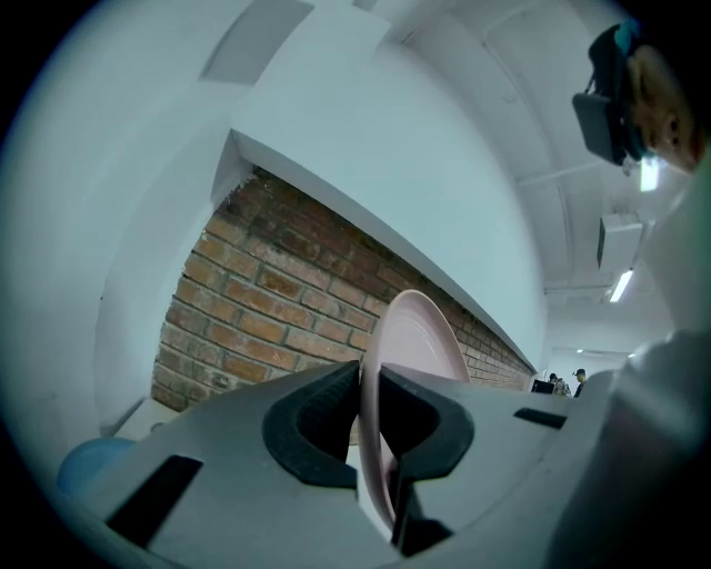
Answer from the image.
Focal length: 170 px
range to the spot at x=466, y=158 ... 54cm.
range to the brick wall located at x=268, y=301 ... 38cm.
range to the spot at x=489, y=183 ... 65cm.
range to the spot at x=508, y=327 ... 81cm.
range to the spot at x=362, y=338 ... 51cm.
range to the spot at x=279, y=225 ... 40cm.
